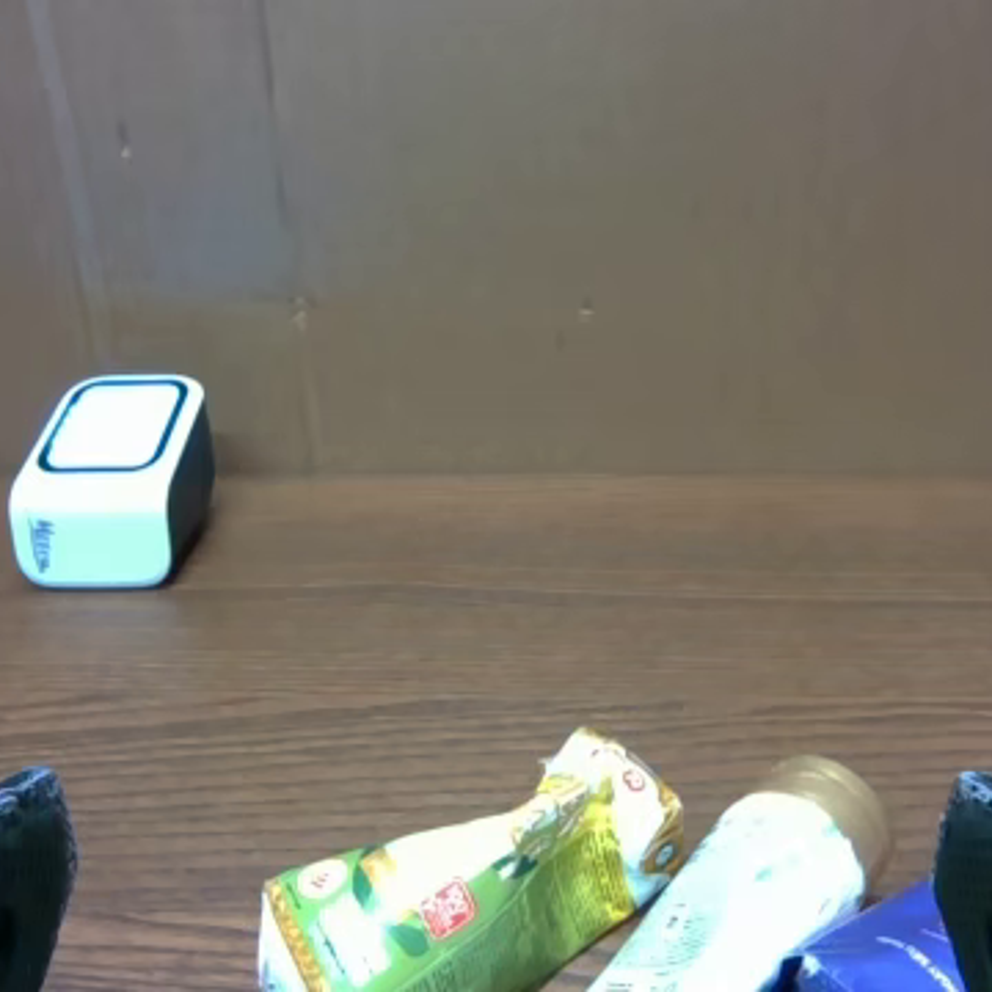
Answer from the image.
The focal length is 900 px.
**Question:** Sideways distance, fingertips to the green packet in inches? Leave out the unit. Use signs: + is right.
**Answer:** -0.4

